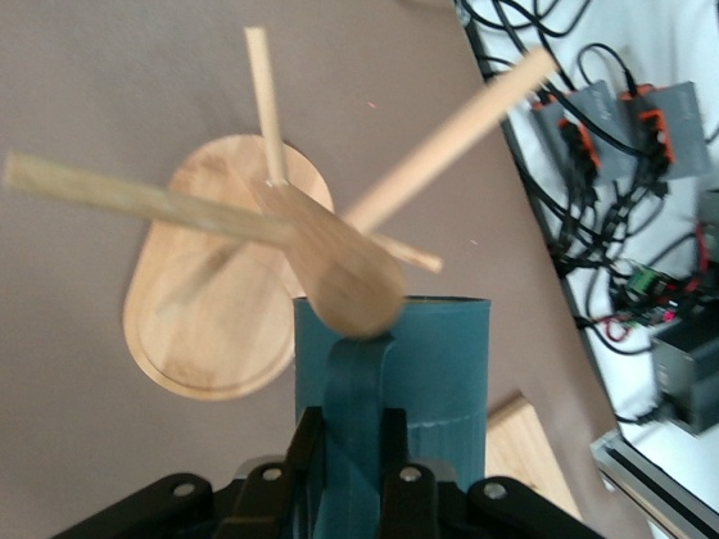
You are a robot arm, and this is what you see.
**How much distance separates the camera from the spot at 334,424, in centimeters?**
14.5 centimeters.

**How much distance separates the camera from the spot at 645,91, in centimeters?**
44.7 centimeters.

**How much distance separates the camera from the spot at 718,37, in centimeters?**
47.7 centimeters.

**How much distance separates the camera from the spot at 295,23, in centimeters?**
37.1 centimeters.

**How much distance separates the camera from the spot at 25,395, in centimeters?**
38.9 centimeters.

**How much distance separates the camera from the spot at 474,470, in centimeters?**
16.7 centimeters.

